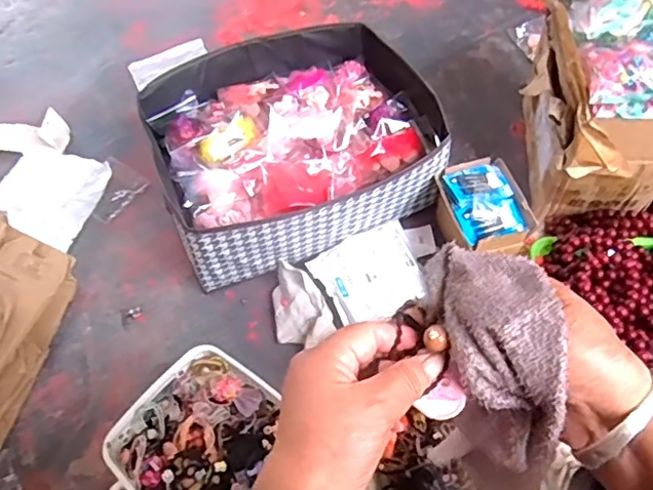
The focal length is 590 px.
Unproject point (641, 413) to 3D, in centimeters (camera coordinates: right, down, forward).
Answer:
(15.4, 8.3, 28.9)

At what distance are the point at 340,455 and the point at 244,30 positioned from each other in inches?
45.07

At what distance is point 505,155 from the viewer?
105.9cm

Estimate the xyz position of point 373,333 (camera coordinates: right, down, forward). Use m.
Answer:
(0.026, 0.050, 0.333)

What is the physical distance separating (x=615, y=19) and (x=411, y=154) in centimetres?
32.0

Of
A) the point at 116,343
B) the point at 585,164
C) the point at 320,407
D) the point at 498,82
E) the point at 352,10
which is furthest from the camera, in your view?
the point at 352,10

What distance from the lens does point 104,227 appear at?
1.016 meters

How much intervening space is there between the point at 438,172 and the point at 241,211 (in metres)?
0.297

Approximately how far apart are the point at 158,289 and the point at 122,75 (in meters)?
0.529

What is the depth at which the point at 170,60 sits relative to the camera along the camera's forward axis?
1.240 metres

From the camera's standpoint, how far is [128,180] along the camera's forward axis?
1.058 metres

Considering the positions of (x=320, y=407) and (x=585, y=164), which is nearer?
(x=320, y=407)

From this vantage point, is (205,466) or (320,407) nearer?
(320,407)

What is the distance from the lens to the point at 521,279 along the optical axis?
0.330m

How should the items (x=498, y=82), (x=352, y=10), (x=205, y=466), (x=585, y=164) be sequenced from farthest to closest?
(x=352, y=10) > (x=498, y=82) > (x=585, y=164) > (x=205, y=466)

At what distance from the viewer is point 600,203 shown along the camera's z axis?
898 mm

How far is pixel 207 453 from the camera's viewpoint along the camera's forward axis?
72.5cm

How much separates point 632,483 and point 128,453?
0.591 metres

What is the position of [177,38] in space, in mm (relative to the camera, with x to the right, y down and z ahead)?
(-325, -451, 1292)

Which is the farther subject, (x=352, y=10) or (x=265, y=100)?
(x=352, y=10)

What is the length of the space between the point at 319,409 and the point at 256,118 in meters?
0.725

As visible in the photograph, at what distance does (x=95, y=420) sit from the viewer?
84.9 centimetres

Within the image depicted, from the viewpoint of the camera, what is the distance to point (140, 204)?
3.370 ft
